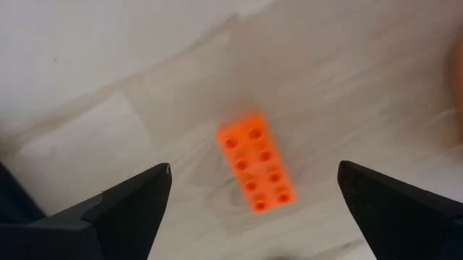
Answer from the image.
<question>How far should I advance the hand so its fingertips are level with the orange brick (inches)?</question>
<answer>1.5 inches.</answer>
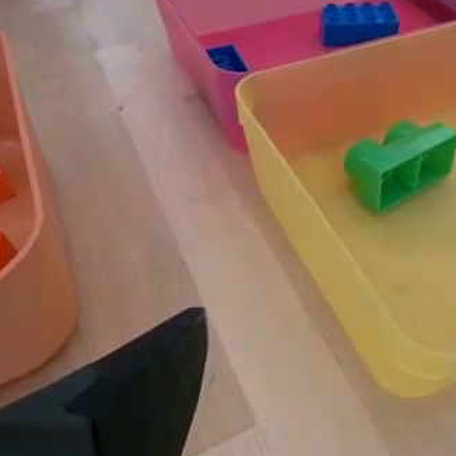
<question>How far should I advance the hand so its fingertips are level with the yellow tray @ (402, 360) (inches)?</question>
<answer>1.7 inches.</answer>
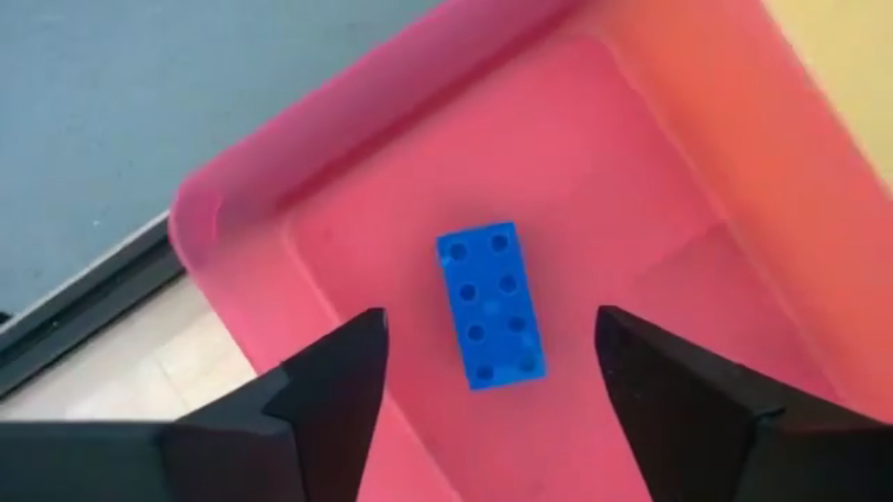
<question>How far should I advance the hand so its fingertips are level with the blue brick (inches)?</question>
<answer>2.3 inches.</answer>
